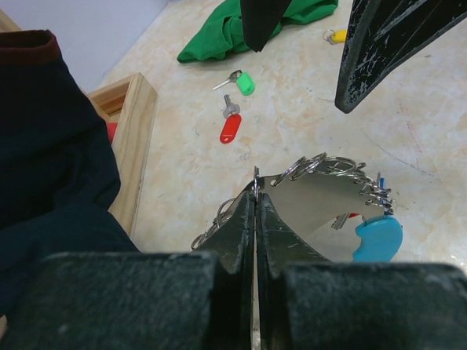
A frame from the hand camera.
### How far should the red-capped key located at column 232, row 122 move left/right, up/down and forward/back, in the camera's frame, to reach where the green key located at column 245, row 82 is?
Right by 2 centimeters; up by 6 centimeters; forward by 3 centimeters

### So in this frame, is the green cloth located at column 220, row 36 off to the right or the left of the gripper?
Left

